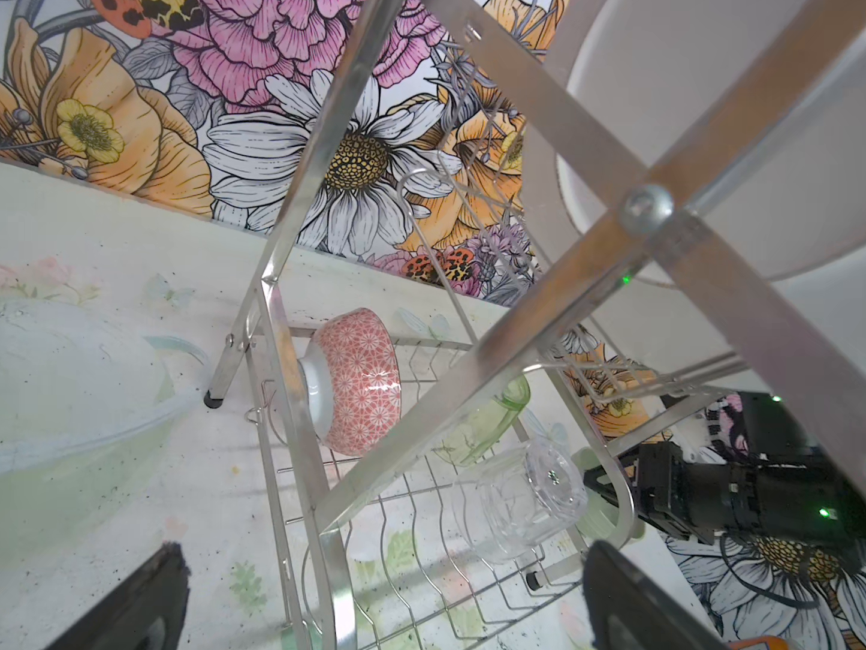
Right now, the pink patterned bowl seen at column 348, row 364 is 19.8 centimeters from the gripper tips.
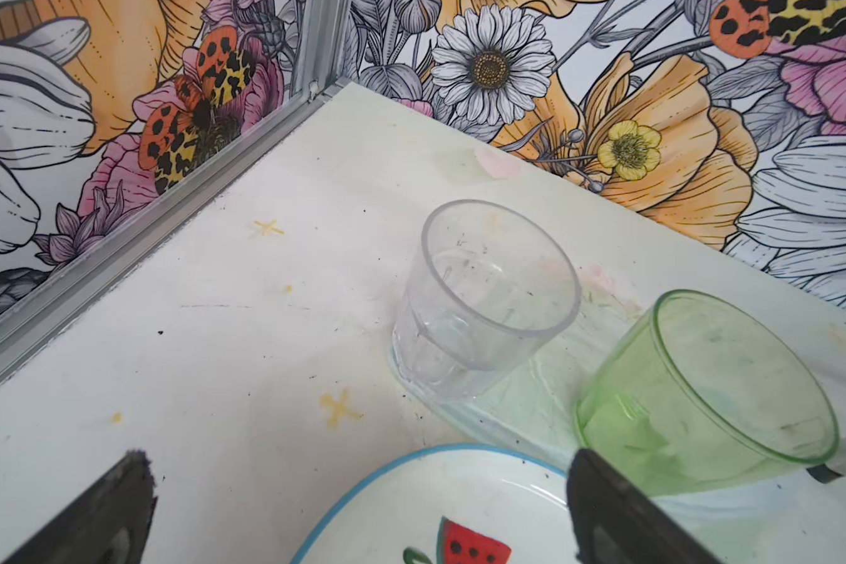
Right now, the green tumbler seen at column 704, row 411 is 17.0 centimeters from the gripper tips.
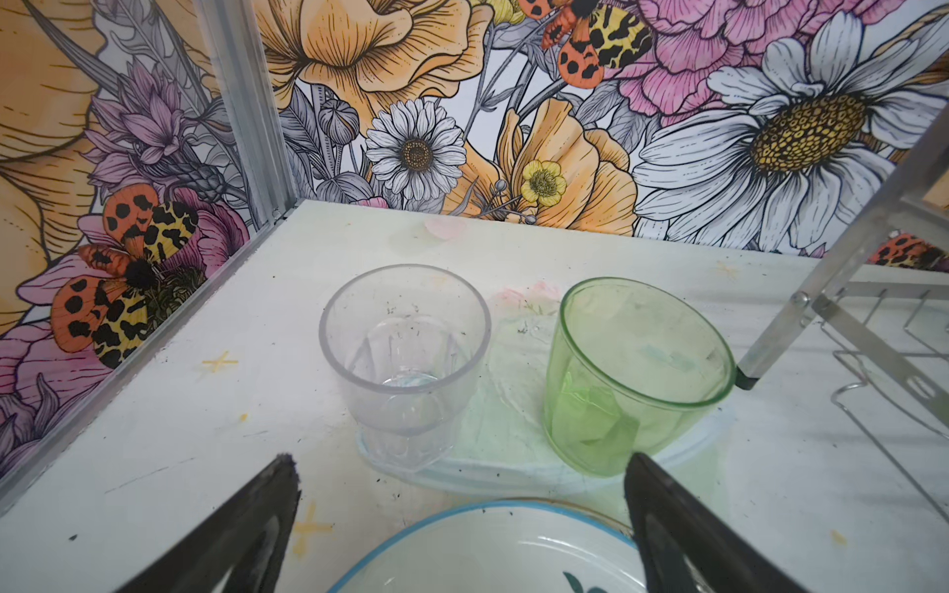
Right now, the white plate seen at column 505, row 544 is 8.9 centimeters from the gripper tips.
